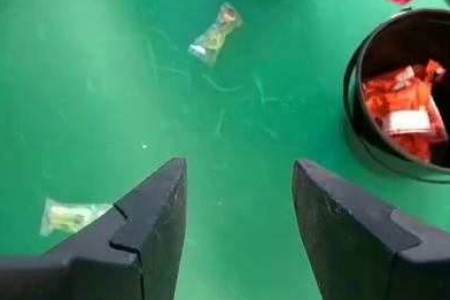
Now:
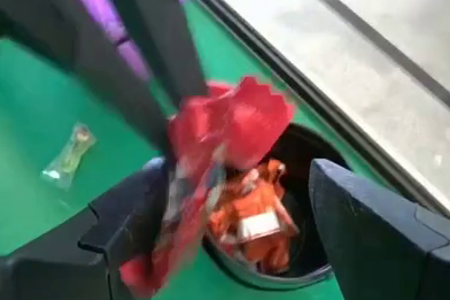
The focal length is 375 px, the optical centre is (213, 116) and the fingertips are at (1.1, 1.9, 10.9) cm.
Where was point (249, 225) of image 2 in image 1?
[398, 120]
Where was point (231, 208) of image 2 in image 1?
[381, 100]
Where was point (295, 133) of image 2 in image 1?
out of view
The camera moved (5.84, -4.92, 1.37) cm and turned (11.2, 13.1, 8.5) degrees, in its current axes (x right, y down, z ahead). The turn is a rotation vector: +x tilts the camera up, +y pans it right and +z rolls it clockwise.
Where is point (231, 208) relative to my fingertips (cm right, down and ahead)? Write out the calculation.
Match in image 1: (381, 100)
Lens distortion: small
Without the rotation = (381, 100) rotated by (-11.2, -13.1, -8.5) degrees = (288, 155)
Disparity in x = 288 - 231 = 57 px
Pixels from centre = 288 - 213 = 75 px
Depth = (focal length * move right - pixels from centre * move ahead) / disparity = (375 * 5.84 - 75 * 1.37) / 57 = (2190 - 102.75) / 57 = 2087.25 / 57 = 36.6 cm
Right of the camera = (x - centre x) * depth / focal length = (231 - 213) * 36.6 / 375 = 1.8 cm
Down from the camera = (y - centre y) * depth / focal length = (208 - 116) * 36.6 / 375 = 9.0 cm
Offset = (right, down, depth) - fingertips = (1.8, 9.0, 36.6) - (1.1, 1.9, 10.9) = (0.7, 7.1, 25.7) cm
Would closing now pinch that exact spot? no
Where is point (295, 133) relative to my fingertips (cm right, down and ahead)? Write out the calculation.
Match in image 1: out of view, so can't triangulate
Estimated depth ≈ 36.3 cm
Right of the camera = (x - centre x) * depth / focal length = (295 - 213) * 36.3 / 375 = 7.9 cm
Down from the camera = (y - centre y) * depth / focal length = (133 - 116) * 36.3 / 375 = 1.6 cm
Offset = (right, down, depth) - fingertips = (7.9, 1.6, 36.3) - (1.1, 1.9, 10.9) = (6.8, -0.3, 25.4) cm
Would closing now pinch that exact spot? no
